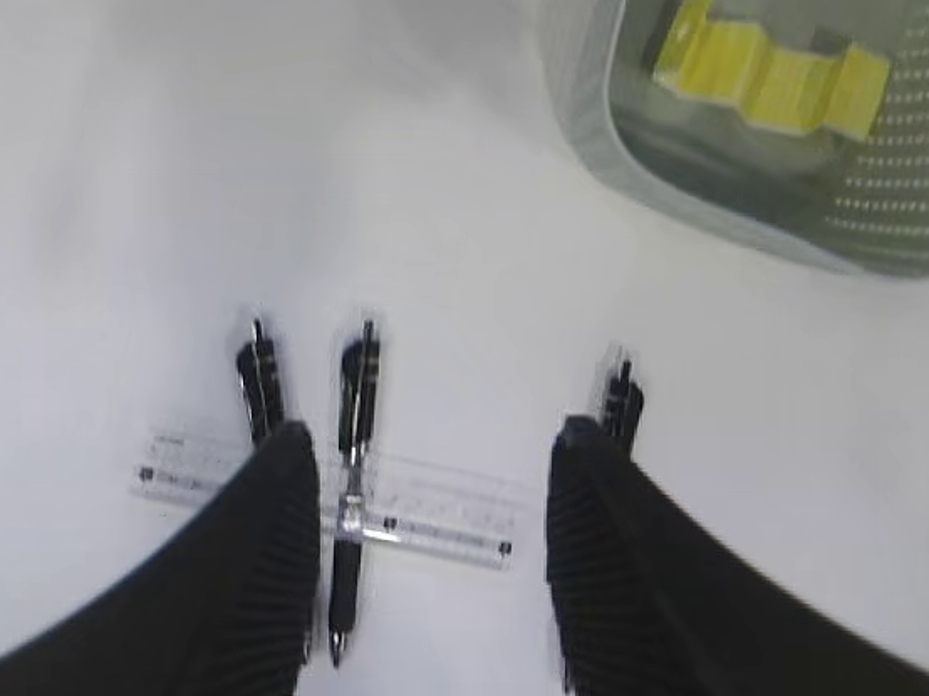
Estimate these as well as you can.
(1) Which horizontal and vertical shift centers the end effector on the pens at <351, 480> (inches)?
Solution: Left by 1.2 inches and down by 5.8 inches.
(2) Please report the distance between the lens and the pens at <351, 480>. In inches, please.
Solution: 13.5 inches.
